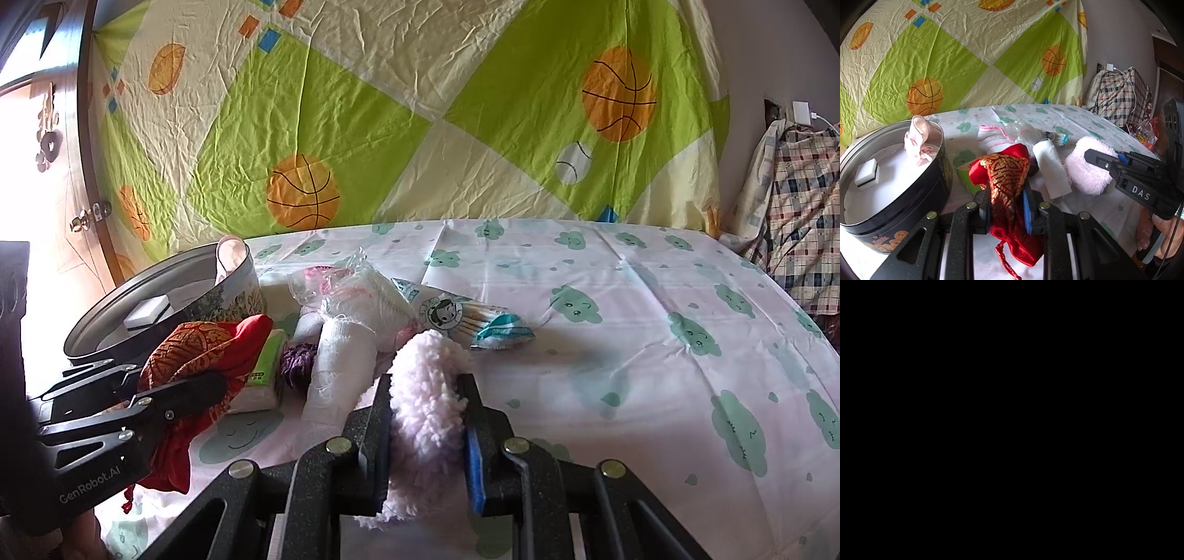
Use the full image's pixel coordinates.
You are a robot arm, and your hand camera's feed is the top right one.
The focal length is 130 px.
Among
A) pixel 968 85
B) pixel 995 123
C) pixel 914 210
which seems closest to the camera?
pixel 914 210

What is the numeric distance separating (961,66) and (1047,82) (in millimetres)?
376

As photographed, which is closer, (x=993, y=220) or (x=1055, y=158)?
(x=993, y=220)

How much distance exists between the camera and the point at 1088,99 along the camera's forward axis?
634 millimetres

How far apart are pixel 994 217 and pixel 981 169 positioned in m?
0.042

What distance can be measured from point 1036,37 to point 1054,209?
591 millimetres

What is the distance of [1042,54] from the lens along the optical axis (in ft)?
1.479

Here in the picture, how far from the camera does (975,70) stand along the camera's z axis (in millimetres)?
398

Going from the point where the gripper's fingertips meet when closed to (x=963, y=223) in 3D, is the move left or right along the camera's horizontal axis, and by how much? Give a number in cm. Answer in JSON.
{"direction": "left", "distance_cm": 2.4}

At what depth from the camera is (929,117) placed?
0.417 metres

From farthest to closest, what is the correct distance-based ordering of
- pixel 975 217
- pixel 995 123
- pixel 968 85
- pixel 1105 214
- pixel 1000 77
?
pixel 1000 77 → pixel 968 85 → pixel 995 123 → pixel 1105 214 → pixel 975 217

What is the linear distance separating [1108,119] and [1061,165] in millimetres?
730

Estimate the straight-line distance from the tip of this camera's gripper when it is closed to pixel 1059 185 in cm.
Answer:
6.7

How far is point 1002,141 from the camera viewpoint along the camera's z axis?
21.6cm

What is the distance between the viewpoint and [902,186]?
15.7 centimetres

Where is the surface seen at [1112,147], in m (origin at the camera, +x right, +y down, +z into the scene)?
(0.293, -0.001, 0.286)

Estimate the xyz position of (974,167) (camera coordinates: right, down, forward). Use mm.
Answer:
(-30, 18, 112)

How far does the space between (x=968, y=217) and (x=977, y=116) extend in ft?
1.282

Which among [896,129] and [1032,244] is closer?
[1032,244]

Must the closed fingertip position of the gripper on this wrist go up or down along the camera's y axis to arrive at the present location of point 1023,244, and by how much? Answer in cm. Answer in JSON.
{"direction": "down", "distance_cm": 3.5}

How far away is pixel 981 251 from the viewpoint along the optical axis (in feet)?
0.345

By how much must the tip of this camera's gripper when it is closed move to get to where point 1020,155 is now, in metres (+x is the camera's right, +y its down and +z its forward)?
(0.013, -0.027, 0.003)

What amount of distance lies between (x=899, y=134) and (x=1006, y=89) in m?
0.425

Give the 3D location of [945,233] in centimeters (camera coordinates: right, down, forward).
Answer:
(-4.0, 5.5, 6.4)

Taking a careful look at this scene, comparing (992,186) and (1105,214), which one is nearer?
(992,186)

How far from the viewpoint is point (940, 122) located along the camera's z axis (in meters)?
0.386
